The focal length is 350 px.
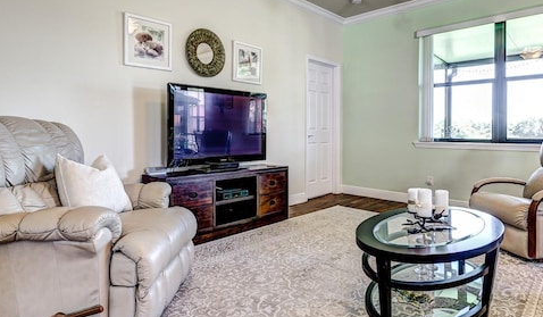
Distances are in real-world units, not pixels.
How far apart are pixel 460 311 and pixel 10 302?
2179 millimetres

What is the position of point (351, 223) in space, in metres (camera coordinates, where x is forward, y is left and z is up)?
(3.84, -0.85, -0.70)

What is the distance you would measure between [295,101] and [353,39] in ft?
5.18

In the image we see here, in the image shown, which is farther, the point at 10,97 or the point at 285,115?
the point at 285,115

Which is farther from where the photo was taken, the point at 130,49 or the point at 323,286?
the point at 130,49

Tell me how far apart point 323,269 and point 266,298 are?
0.60 metres

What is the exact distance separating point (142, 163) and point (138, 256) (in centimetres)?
184

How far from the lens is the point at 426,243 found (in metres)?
1.75

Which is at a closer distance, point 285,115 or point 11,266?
point 11,266

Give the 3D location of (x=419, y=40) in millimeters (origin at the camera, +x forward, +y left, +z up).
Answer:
(4883, -1951, 1557)

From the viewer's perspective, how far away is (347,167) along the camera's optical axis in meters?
5.72

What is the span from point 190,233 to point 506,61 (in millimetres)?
4236

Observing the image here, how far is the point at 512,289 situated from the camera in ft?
7.36

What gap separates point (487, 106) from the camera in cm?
450

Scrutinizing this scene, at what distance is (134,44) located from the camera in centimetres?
315

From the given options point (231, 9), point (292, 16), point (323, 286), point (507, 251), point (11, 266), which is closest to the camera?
point (11, 266)

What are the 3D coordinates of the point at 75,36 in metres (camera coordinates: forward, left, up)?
(2.78, 1.56, 0.97)

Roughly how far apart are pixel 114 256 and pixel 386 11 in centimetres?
493

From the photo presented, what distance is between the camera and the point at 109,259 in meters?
1.58

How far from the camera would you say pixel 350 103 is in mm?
5643

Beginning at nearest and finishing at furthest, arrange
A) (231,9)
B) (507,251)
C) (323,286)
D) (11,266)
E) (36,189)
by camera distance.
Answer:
(11,266), (36,189), (323,286), (507,251), (231,9)

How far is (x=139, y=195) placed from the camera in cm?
234

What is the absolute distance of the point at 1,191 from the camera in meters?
1.64
